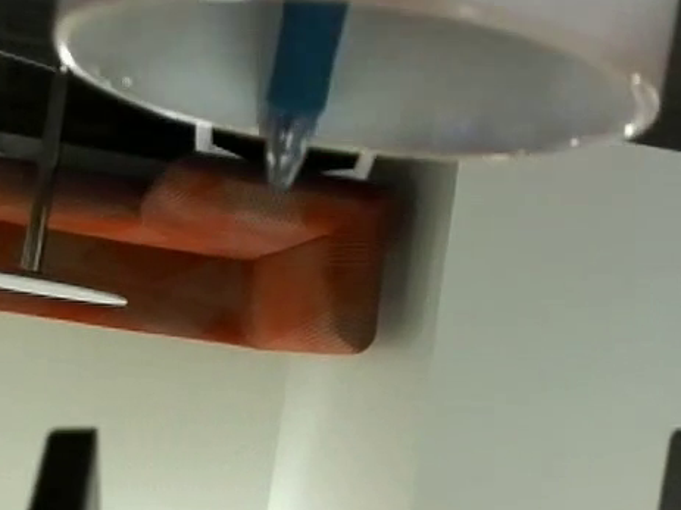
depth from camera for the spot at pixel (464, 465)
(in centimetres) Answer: Maybe 313.9cm.
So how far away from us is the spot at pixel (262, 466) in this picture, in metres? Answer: Roughly 4.580m.
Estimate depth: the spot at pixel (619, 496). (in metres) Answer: Approximately 3.242m.
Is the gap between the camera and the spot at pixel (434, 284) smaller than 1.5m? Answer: No
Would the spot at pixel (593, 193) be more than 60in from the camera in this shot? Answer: Yes
